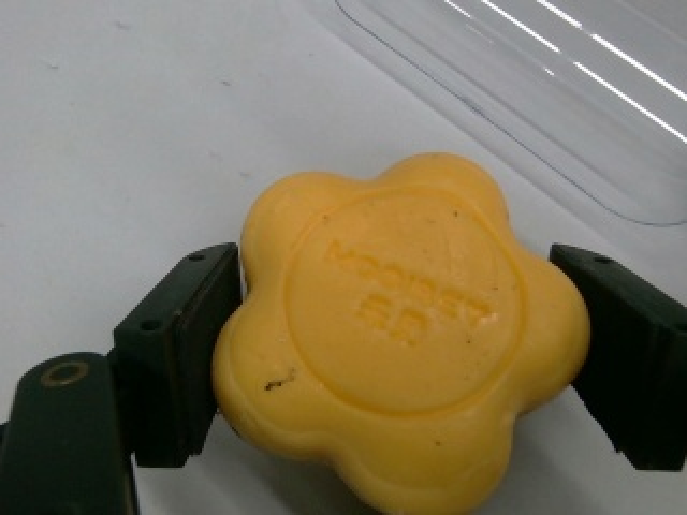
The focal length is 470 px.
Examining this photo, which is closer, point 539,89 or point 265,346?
point 265,346

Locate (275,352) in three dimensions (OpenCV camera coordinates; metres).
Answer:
(-0.011, 0.015, 0.073)

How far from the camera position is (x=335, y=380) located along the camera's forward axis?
7.1cm

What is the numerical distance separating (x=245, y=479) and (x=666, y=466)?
7.5 centimetres

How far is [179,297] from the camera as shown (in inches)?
2.82

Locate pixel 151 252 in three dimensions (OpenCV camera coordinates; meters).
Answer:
(-0.046, -0.001, 0.112)

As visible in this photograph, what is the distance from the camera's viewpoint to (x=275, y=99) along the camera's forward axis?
0.129m

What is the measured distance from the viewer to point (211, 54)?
133 mm

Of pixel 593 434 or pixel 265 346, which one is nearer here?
pixel 265 346

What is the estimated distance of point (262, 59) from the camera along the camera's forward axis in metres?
0.133

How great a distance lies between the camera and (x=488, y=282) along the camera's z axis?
0.076m

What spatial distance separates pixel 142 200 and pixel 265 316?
0.210ft

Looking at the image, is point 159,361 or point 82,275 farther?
point 82,275

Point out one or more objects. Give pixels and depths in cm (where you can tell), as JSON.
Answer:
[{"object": "clear lid", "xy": [585, 86]}, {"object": "yellow flower-shaped soap bar", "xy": [402, 322], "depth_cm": 7.4}]

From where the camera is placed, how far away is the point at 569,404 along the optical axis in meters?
0.104

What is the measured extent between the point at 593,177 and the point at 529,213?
0.023 meters

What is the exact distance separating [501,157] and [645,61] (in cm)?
6.1

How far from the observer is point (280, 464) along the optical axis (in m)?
0.097
